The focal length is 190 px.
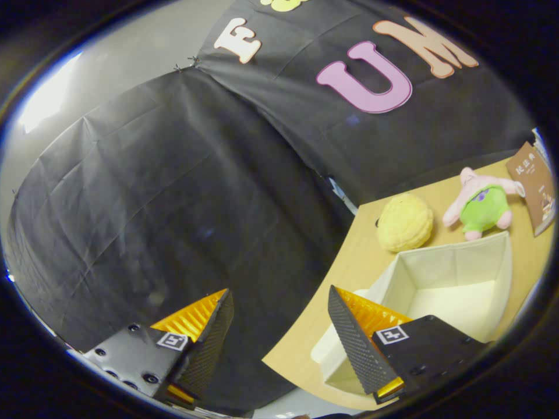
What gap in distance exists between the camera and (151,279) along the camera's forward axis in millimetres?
442

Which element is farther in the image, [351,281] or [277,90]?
[277,90]

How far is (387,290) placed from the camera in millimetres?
219

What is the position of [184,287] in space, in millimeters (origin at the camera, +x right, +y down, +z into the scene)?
(-289, 266, 482)

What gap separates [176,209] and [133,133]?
1.332 ft

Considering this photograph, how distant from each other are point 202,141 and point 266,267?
583mm

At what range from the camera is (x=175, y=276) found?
1.575ft

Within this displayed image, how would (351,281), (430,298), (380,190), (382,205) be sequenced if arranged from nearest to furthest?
(430,298) < (351,281) < (382,205) < (380,190)

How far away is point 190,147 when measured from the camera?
616 millimetres

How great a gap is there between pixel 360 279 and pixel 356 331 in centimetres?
47.7

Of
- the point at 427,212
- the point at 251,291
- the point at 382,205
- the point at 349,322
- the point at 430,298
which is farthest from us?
the point at 382,205

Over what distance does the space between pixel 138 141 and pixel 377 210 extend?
954 millimetres

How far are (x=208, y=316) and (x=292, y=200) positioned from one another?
2.262 ft

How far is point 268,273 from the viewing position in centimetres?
61.8

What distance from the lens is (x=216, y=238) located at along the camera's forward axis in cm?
57.7

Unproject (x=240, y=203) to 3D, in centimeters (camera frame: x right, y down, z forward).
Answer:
(-13.5, -2.2, 65.0)

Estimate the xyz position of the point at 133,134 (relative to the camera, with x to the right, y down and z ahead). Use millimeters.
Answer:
(-549, -331, 509)

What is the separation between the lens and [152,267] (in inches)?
17.86

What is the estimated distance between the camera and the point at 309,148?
0.82 metres

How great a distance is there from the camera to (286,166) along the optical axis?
80.1cm

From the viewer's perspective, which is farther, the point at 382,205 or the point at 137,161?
the point at 382,205

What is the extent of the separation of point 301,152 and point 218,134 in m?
0.38

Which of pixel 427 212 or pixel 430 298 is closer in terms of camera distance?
pixel 430 298
